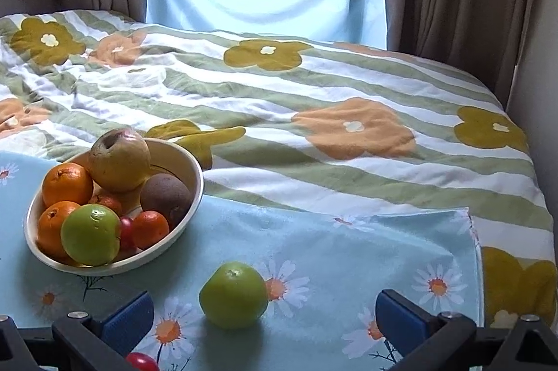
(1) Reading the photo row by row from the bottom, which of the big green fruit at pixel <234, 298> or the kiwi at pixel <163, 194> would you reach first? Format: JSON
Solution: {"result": "the big green fruit"}
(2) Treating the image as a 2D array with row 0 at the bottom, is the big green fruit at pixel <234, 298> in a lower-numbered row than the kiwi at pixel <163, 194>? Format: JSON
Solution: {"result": "yes"}
